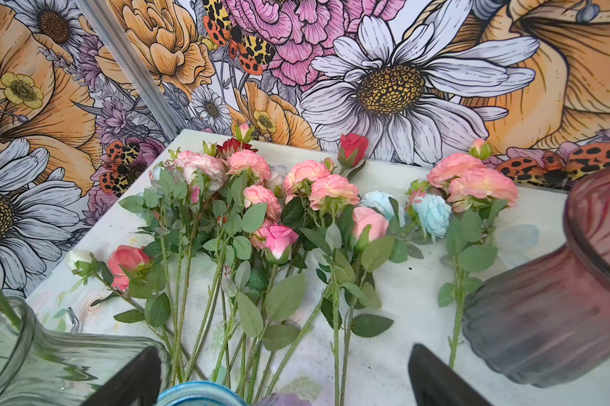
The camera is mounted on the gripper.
> What's the distance between the gripper's fingertips and the green stem @ 11,316? A rough figure will do. Don't use digits.
twenty-six centimetres
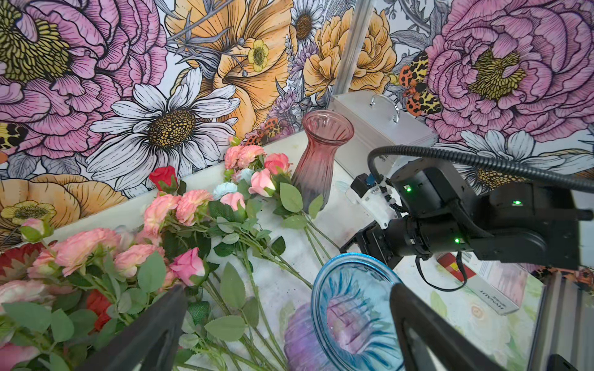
> What's the distance between the gripper's fingertips and the leaf @ 225,327? A rough figure will do. Don't use digits.
twenty-seven centimetres
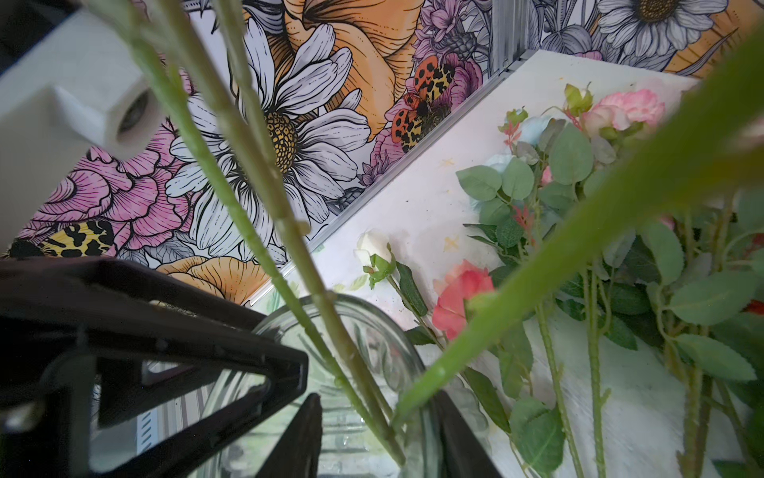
> What's the distance between the gripper's fingertips and the stem @ 561,402? A rough figure will do. Don't use digits.
twenty-one centimetres
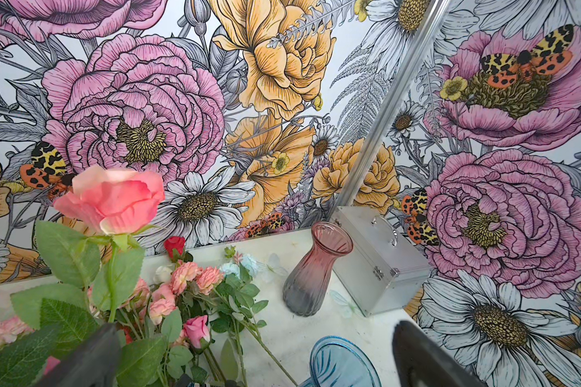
> What's the distance between the gripper's fingertips and the blue vase @ 344,377? A rough figure will do. Don't use digits.
forty centimetres
